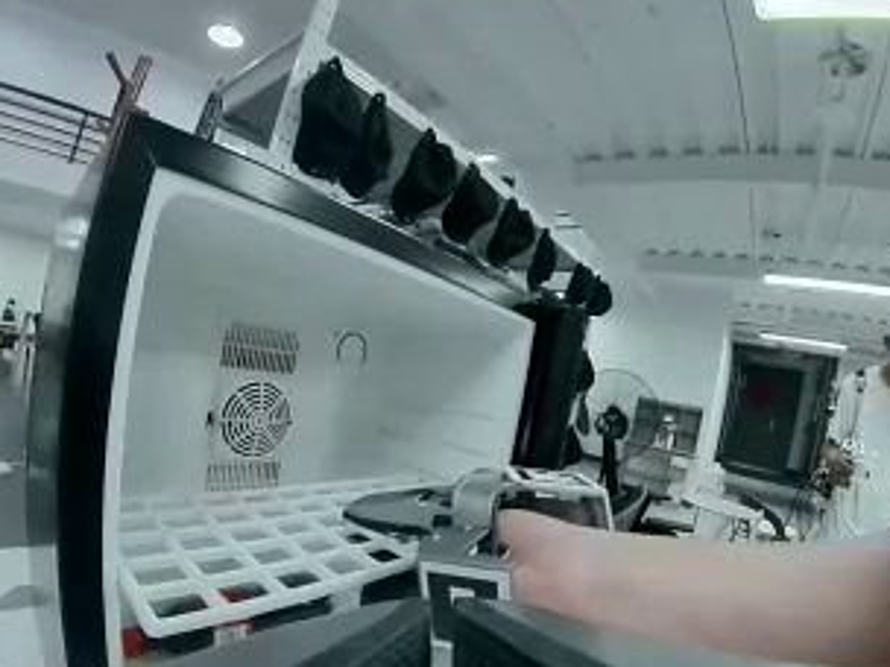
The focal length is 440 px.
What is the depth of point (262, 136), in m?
1.266
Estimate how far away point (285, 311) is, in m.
0.454
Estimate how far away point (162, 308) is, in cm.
35.4
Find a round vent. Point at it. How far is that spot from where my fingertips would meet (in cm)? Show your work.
Where the fingertips would meet: at (471, 599), depth ≈ 11.0 cm
Round vent: at (256, 416), depth ≈ 44.5 cm
Ahead = object depth − fingertip depth = 44.5 − 11.0 = 33.5 cm
Right of the fingertips ≈ -20.2 cm
Down from the fingertips ≈ -3.1 cm
Total distance = √(ahead² + right² + down²) = √(33.5² + (-20.2)² + (-3.1)²) = 39.2 cm
